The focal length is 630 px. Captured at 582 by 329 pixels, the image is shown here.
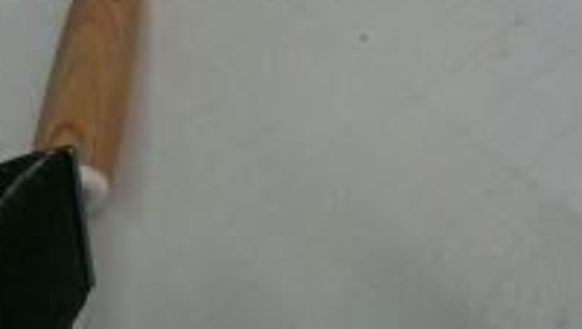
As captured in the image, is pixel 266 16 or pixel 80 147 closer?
pixel 80 147

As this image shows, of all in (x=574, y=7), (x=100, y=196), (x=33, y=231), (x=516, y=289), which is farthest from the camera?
(x=574, y=7)

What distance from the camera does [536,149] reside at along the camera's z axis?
171 mm

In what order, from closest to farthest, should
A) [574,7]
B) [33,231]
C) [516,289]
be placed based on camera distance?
[33,231] → [516,289] → [574,7]

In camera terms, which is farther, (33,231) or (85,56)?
(85,56)

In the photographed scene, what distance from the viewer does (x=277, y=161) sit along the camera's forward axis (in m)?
0.180

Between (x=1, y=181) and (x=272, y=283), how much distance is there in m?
0.088

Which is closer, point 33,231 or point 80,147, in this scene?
point 33,231

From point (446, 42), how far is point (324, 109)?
0.154ft

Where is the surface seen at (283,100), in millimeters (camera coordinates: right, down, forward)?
(-2, -20, 195)

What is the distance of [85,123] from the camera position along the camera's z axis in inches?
6.75

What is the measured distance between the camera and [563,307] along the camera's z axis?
14.4 cm

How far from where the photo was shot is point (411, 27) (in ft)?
0.680

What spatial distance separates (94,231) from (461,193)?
0.099 m

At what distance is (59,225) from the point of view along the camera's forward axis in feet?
0.284

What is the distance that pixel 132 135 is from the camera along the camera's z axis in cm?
19.4

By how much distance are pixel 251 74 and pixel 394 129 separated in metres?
0.051

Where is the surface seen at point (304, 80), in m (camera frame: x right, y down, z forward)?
(0.004, -0.027, 0.199)

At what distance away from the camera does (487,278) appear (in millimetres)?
151

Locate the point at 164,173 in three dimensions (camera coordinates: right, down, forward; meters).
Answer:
(-0.036, 0.002, 0.184)

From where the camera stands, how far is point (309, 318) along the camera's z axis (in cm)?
15.1

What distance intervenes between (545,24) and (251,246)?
11.9cm

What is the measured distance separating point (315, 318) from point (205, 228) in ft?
0.131
